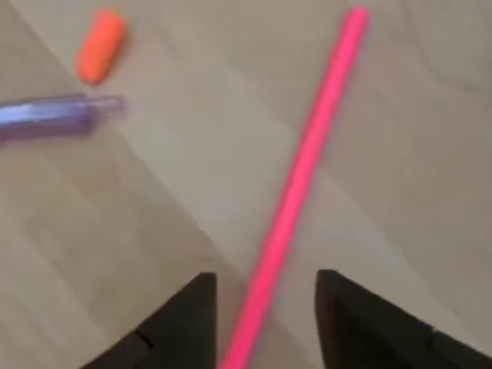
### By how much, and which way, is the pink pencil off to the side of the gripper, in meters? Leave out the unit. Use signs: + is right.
0.007

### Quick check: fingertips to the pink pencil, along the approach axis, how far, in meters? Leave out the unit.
0.048

